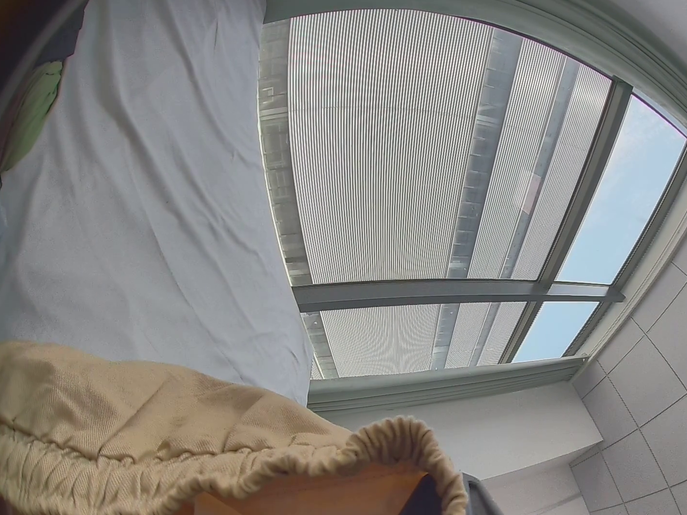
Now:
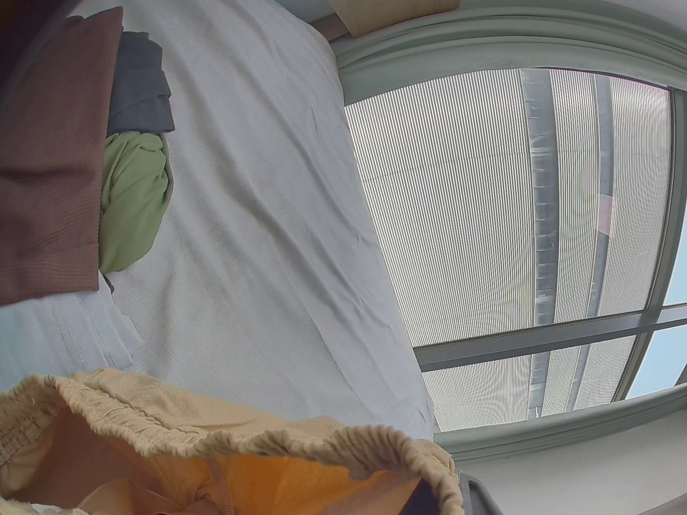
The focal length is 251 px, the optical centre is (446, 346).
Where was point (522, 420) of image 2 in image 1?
[411, 372]
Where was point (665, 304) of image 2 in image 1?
[558, 279]
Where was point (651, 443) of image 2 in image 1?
[533, 407]
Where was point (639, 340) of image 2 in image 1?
[528, 307]
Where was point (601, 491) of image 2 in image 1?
[482, 446]
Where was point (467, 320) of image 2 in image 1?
[353, 261]
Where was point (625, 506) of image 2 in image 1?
[504, 463]
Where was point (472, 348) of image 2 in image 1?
[355, 291]
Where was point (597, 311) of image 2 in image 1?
[489, 273]
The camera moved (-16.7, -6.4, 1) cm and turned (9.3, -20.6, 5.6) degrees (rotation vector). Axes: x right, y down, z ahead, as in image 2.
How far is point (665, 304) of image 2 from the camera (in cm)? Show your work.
Same point in image 1: (558, 279)
Lens distortion: too large to triangulate
Estimated depth ≈ 147.7 cm
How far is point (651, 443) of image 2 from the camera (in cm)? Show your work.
Same point in image 1: (533, 407)
Lens distortion: too large to triangulate
Estimated depth ≈ 183.9 cm
